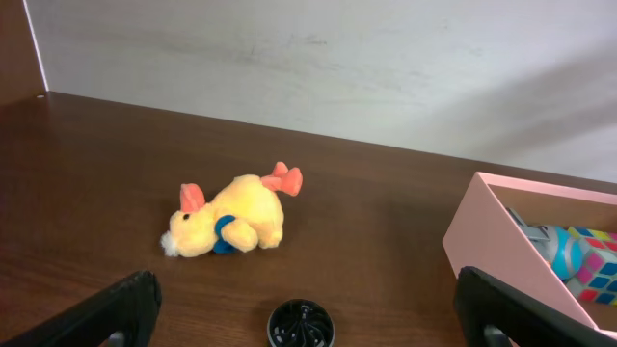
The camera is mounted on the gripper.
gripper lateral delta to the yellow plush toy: 8.0 cm to the left
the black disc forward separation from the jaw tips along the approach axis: 8.7 cm
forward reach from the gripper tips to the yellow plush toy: 17.0 cm
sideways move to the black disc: 0.6 cm to the left
